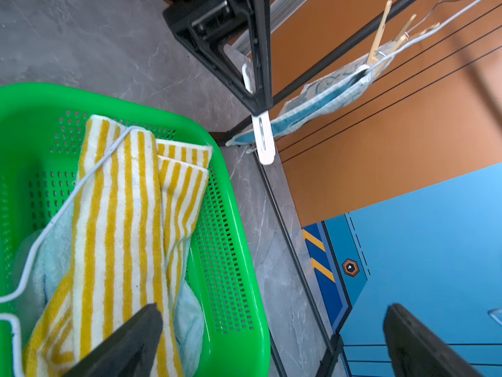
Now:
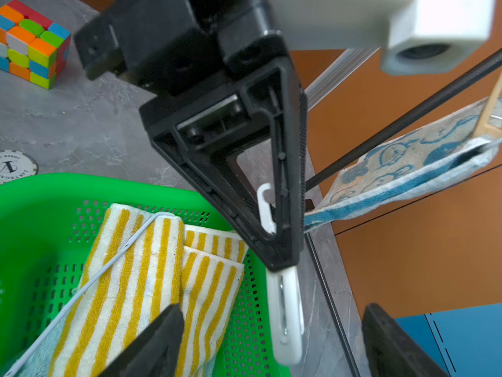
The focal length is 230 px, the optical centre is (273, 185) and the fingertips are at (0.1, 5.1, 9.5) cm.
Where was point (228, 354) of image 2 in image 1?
[200, 239]
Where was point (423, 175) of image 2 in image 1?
[333, 92]
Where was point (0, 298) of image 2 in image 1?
[6, 191]
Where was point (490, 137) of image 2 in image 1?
[371, 65]
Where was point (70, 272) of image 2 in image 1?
[56, 178]
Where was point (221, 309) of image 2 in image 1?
[193, 201]
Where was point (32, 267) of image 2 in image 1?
[24, 170]
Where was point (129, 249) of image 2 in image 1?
[113, 153]
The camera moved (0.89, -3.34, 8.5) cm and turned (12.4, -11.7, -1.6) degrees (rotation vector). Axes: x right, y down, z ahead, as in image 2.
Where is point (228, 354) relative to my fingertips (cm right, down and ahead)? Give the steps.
Match in image 1: (200, 239)
Lens distortion: small, but non-square pixels can throw off triangulation
Depth by eye ~ 29.0 cm
Right of the camera ~ -5.6 cm
Down from the camera ~ 19.8 cm
Offset = (right, down, depth) - fingertips = (-5.6, 19.8, 29.0) - (0.1, 5.1, 9.5) = (-5.7, 14.7, 19.5) cm
Between the fingers? no
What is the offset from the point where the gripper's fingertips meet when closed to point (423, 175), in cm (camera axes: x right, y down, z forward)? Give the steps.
Match in image 1: (333, 92)
Lens distortion: small
Corrected for the turn = (333, 92) rotated by (-12.4, 11.7, 1.6) degrees = (383, 144)
Disparity in x = 383 - 423 = -40 px
Pixels from centre = 383 - 273 = 110 px
Depth = (focal length * move right - pixels from centre * move ahead) / disparity = (230 * 0.89 - 110 * 8.5) / (-40) = (204.7 - 935) / (-40) = -730.3 / (-40) = 18.3 cm
Right of the camera = (x - centre x) * depth / focal length = (423 - 273) * 18.3 / 230 = 11.9 cm
Down from the camera = (y - centre y) * depth / focal length = (175 - 185) * 18.3 / 230 = -0.8 cm
Offset = (right, down, depth) - fingertips = (11.9, -0.8, 18.3) - (0.1, 5.1, 9.5) = (11.8, -5.9, 8.8) cm
Between the fingers? no
